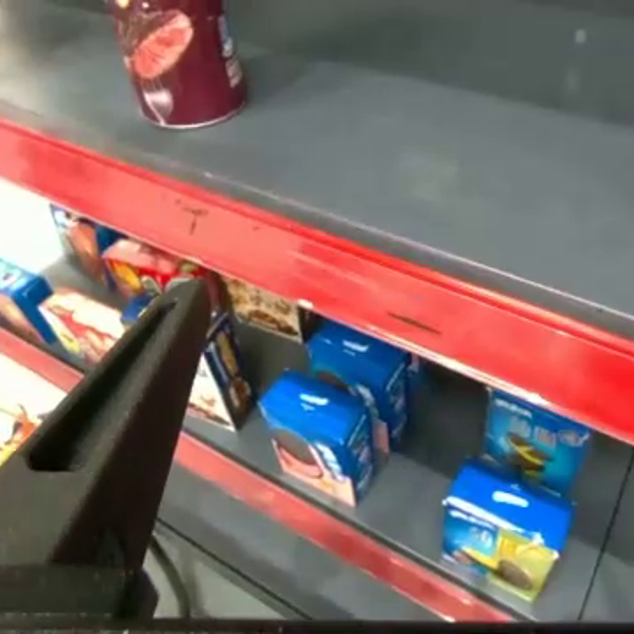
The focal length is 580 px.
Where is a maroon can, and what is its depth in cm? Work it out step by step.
Pixel: (175, 37)
Opposite edges: (128, 70), (234, 42)
Size in the image = sqrt((234 - 128)^2 + (70 - 42)^2) = 110 px
Actual size ≈ 5.9 cm
Depth = focal length * actual size / size in the image = 580 * 5.9 / 110 = 31.1 cm
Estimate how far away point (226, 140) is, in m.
0.324
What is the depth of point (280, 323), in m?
0.772
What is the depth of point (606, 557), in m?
0.537
